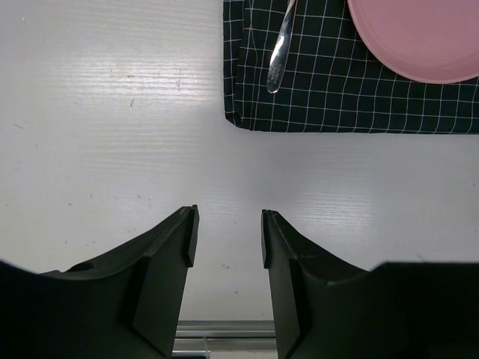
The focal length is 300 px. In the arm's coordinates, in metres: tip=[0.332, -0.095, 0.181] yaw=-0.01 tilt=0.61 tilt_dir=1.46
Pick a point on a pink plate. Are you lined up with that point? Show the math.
Pink plate: pixel (424, 39)
Spot straight below the gripper: (223, 153)
Error right in the image ≈ 0.192 m
Error up in the image ≈ 0.113 m
Image right, in the arm's axes = (cos(yaw), sin(yaw)) = (cos(-0.01), sin(-0.01)) = (1.000, -0.010)
Image up, in the arm's axes = (-sin(yaw), cos(yaw)) = (0.010, 1.000)
Move = error right · image right + error up · image up = 0.192 · (1.000, -0.010) + 0.113 · (0.010, 1.000) = (0.193, 0.111) m
Target = tip + move = (0.332, -0.095) + (0.193, 0.111) = (0.525, 0.016) m
Distance to move = √(0.193² + 0.111²) = 0.223 m
Lined up (within 0.02 m)? 0.223 ≥ 0.02, so no
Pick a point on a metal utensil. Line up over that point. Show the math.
Metal utensil: pixel (281, 48)
Spot straight below the gripper: (223, 153)
Error right in the image ≈ 0.055 m
Error up in the image ≈ 0.103 m
Image right, in the arm's axes = (cos(yaw), sin(yaw)) = (cos(-0.01), sin(-0.01)) = (1.000, -0.010)
Image up, in the arm's axes = (-sin(yaw), cos(yaw)) = (0.010, 1.000)
Move = error right · image right + error up · image up = 0.055 · (1.000, -0.010) + 0.103 · (0.010, 1.000) = (0.056, 0.102) m
Target = tip + move = (0.332, -0.095) + (0.056, 0.102) = (0.388, 0.007) m
Distance to move = √(0.056² + 0.102²) = 0.116 m
Lined up before moving (within 0.02 m)? 0.116 ≥ 0.02, so no
